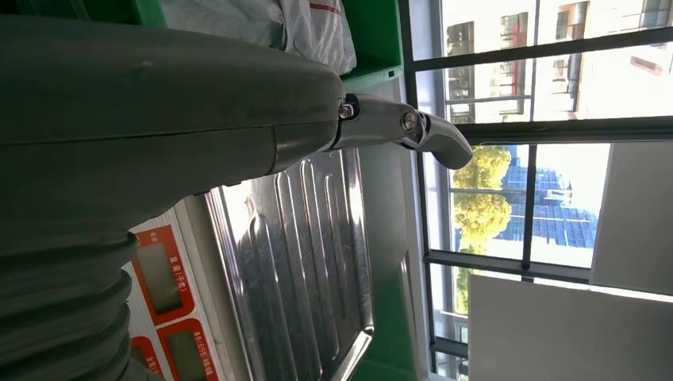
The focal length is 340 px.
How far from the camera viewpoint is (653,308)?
8.260 ft

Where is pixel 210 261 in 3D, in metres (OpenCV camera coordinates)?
(-0.089, 0.048, 0.236)

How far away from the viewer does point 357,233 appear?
0.451 m

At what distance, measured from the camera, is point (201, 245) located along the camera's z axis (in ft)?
0.757

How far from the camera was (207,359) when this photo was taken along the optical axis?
0.248 metres

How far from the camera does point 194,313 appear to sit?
0.235m

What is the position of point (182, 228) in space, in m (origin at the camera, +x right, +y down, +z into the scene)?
(-0.102, 0.023, 0.220)

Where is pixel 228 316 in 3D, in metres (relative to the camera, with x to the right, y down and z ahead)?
(-0.082, 0.091, 0.250)

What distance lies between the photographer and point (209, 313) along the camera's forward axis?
241 millimetres

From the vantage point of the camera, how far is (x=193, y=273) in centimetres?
22.9

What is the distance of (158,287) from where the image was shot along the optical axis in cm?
22.0

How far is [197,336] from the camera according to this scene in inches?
9.44
